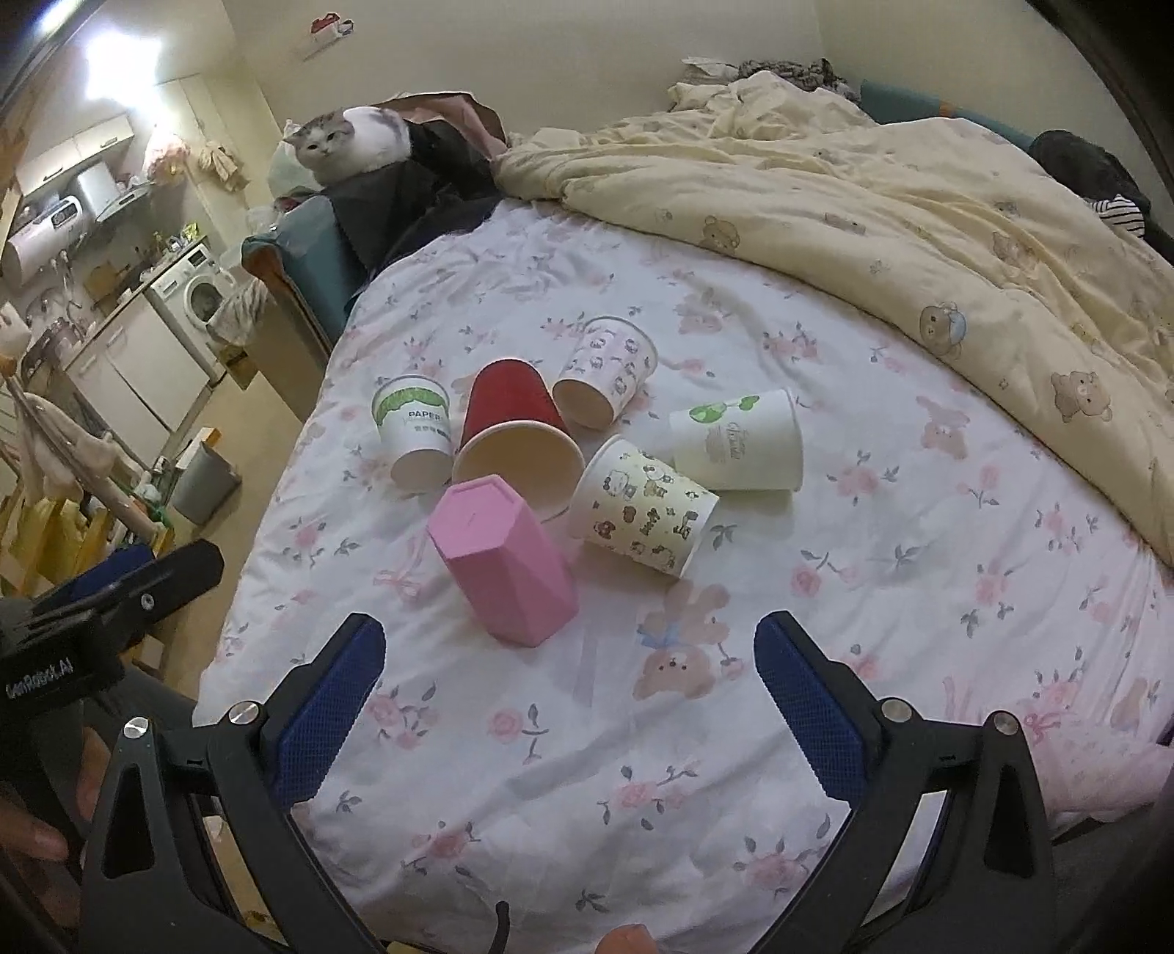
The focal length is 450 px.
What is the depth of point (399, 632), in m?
0.282
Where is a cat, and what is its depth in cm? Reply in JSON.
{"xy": [348, 143], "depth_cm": 60.3}
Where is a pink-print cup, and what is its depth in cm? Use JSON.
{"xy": [608, 368], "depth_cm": 32.5}
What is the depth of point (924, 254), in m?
0.312
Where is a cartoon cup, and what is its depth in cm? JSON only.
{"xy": [641, 511], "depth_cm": 24.0}
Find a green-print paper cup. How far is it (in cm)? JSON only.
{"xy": [415, 434], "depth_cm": 33.1}
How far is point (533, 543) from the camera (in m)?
0.225
